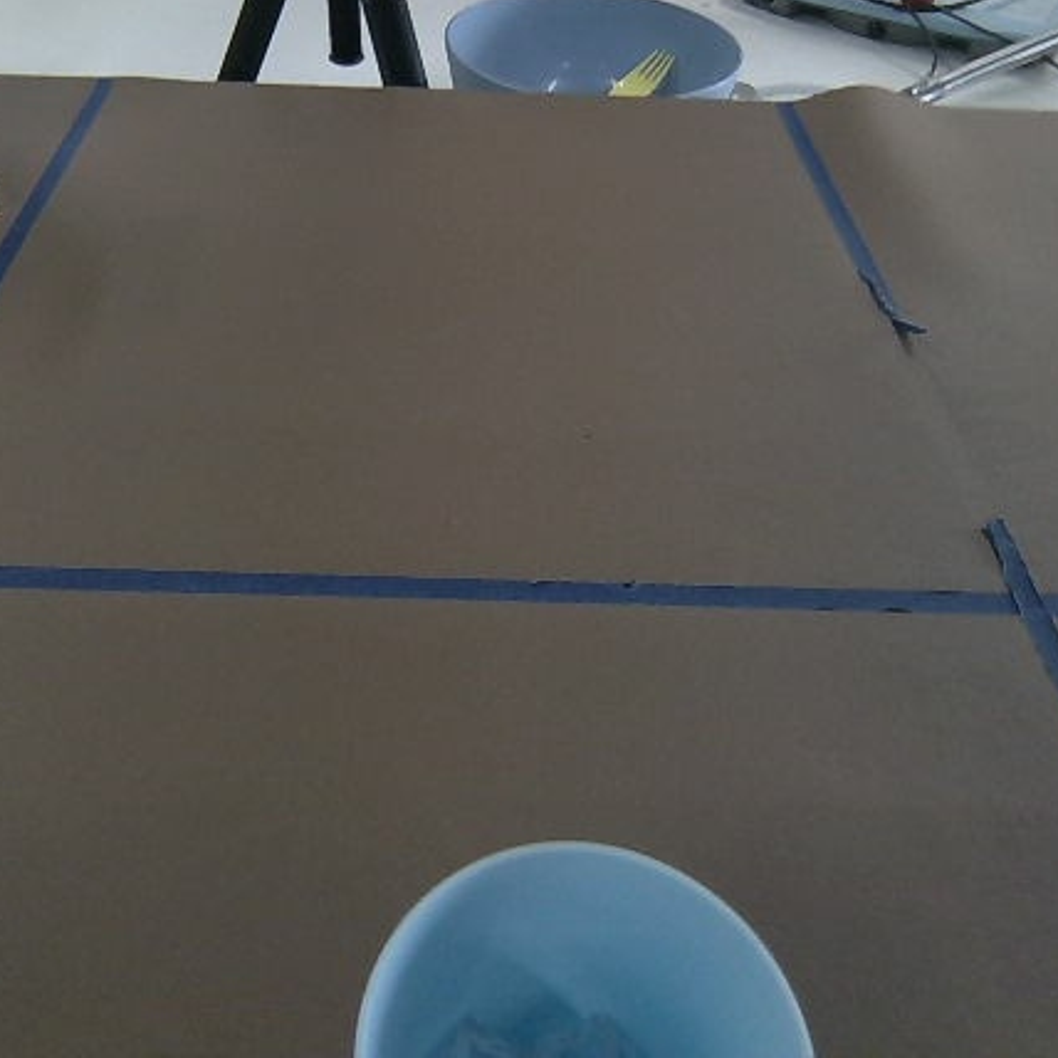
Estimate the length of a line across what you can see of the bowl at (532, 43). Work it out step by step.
Real size ≈ 19.5 cm
Opposite edges: (445, 39), (737, 46)
Apparent size = √((737 − 445)² + (46 − 39)²) = 292 px
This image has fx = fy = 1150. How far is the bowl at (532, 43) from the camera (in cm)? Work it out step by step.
Depth = focal length × real size / apparent size = 1150 × 19.5 / 292 = 76.8 cm
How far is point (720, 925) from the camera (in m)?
0.21
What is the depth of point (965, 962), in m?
0.29
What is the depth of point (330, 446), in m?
0.43
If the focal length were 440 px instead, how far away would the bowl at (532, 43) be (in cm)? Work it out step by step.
Depth = focal length × real size / apparent size = 440 × 19.5 / 292 = 29.4 cm
